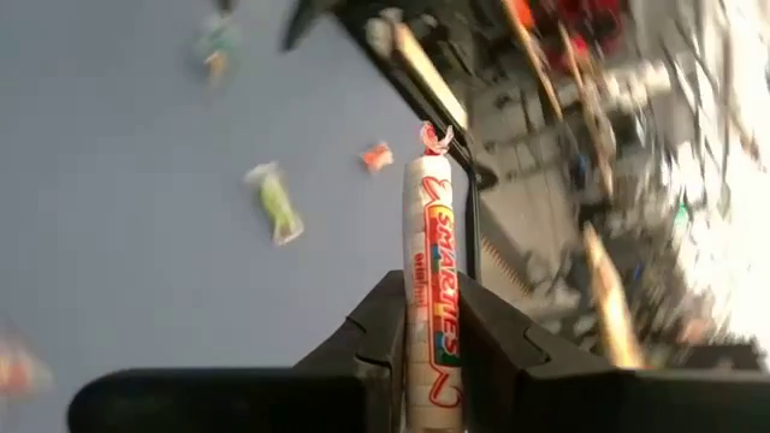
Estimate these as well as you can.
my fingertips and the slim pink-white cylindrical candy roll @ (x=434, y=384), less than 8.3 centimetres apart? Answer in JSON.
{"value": true}

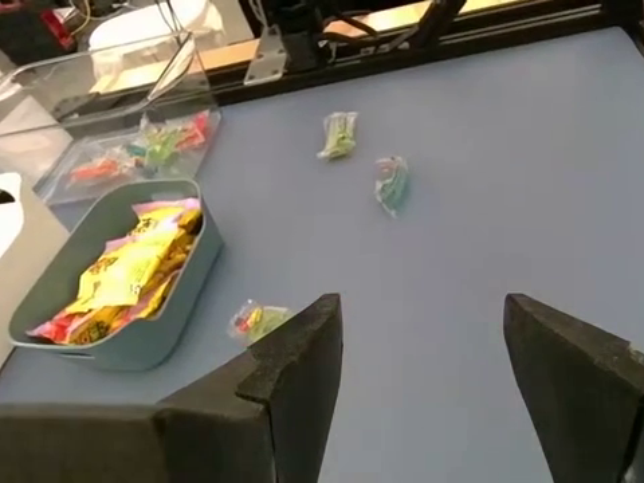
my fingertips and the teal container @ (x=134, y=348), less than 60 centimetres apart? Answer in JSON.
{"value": true}

